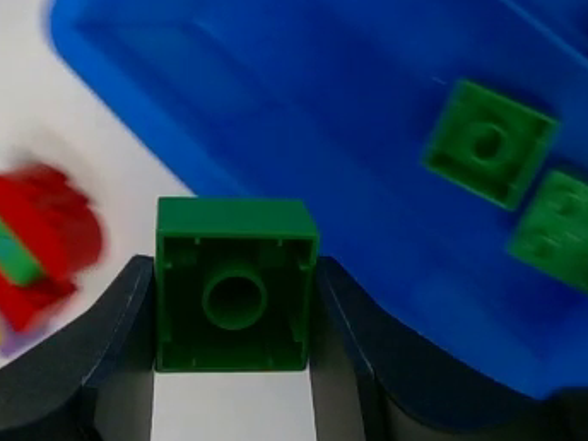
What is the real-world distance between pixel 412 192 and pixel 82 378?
7.27 inches

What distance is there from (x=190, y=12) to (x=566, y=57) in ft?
0.448

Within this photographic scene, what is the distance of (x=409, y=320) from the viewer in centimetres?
19.6

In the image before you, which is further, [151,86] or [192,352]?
[151,86]

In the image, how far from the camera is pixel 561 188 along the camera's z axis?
0.214 meters

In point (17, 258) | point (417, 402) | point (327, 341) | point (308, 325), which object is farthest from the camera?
point (17, 258)

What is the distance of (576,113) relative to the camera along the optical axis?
0.224 metres

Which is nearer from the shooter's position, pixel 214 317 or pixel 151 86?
pixel 214 317

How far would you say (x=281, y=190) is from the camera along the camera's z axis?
20.5 centimetres

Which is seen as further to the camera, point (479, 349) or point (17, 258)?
point (17, 258)

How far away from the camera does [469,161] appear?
22.3 centimetres

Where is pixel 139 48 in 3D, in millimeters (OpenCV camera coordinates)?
(-51, -57, 217)

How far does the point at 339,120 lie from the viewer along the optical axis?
0.256 meters

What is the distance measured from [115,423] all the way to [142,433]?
0.029 metres

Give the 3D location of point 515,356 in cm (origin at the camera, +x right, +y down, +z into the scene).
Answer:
(7.0, 4.3, 22.1)

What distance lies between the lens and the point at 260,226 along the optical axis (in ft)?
0.435

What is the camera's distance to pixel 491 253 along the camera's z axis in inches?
9.69

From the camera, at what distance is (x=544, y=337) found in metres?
0.237

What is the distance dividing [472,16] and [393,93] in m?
0.038

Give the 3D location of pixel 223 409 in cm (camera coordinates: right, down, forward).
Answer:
(-3.3, 8.6, 31.3)

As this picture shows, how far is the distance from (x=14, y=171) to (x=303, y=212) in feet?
0.766

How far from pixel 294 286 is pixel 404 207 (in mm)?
125

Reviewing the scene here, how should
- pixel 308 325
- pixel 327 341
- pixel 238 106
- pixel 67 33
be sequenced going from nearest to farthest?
pixel 327 341 → pixel 308 325 → pixel 67 33 → pixel 238 106
